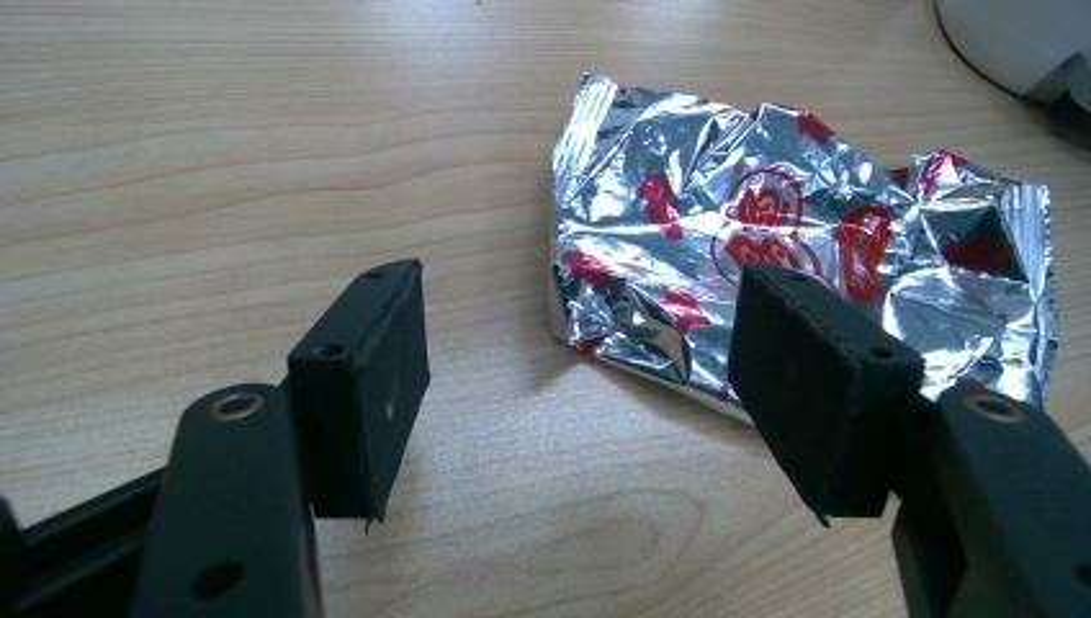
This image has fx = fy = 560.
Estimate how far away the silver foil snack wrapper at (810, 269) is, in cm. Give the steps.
True span: about 14.7 cm
Edges: (554, 227), (1057, 311)
Apparent span = sqrt((1057 - 554)^2 + (311 - 227)^2) = 510 px
Distance from the camera = focal length * true span / apparent span = 560 * 14.7 / 510 = 16.1 cm
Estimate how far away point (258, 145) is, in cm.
16.6
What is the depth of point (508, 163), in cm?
18.4
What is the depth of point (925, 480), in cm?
6.9
